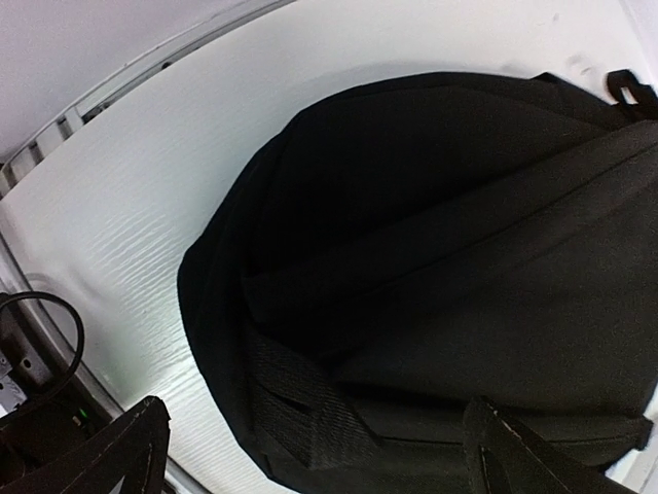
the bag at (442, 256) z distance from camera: 7.2 inches.
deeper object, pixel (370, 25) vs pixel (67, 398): Pixel (370, 25).
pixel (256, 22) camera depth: 7.9 inches.
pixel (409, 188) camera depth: 7.4 inches.
